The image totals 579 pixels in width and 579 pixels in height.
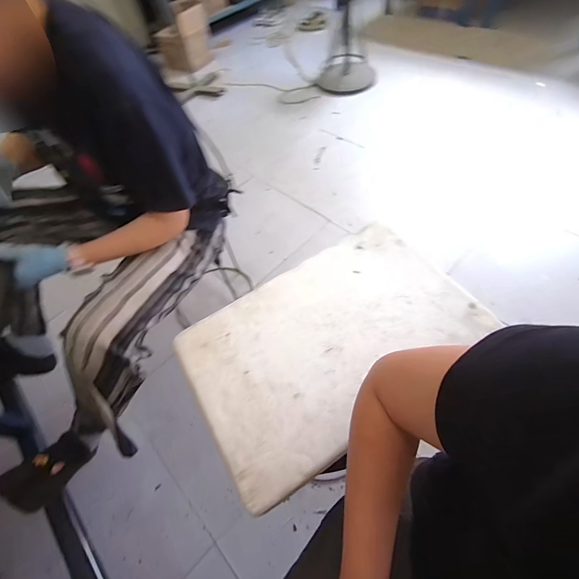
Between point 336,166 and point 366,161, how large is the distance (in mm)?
268

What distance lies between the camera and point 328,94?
225.7 cm

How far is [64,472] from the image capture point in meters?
0.740

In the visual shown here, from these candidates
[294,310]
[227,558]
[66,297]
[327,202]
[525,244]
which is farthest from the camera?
[327,202]

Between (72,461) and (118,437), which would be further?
(72,461)

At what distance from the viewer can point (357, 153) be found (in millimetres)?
2018

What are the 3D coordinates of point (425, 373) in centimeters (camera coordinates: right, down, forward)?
(12.6, 7.8, 28.1)

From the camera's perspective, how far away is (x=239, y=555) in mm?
872

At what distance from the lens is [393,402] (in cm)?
29.9

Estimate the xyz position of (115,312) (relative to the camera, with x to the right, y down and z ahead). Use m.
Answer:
(-0.338, 0.044, 0.591)

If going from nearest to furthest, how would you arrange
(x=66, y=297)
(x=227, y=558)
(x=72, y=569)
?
(x=72, y=569) → (x=227, y=558) → (x=66, y=297)

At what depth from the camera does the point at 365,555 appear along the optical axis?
0.936 ft

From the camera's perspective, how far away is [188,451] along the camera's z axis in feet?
3.375

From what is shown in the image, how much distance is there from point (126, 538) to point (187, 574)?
213mm

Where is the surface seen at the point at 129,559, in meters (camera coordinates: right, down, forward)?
(-0.464, 0.784, 0.883)

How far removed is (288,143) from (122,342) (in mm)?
1695

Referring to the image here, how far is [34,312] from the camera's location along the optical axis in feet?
3.163

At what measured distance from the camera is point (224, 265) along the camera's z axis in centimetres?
130.6

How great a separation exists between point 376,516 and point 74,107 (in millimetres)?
687

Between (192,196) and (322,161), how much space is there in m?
1.394

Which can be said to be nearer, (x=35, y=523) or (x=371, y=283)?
(x=371, y=283)

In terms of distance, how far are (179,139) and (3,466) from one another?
83.4cm

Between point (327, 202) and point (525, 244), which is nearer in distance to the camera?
point (525, 244)
